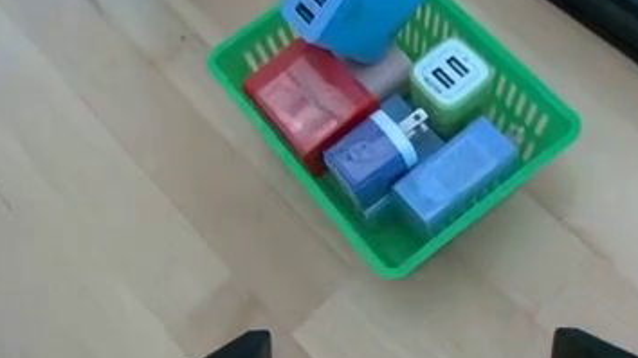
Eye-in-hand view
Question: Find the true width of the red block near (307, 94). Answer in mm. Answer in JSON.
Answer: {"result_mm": 44}

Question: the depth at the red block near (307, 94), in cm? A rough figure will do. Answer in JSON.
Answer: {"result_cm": 28}

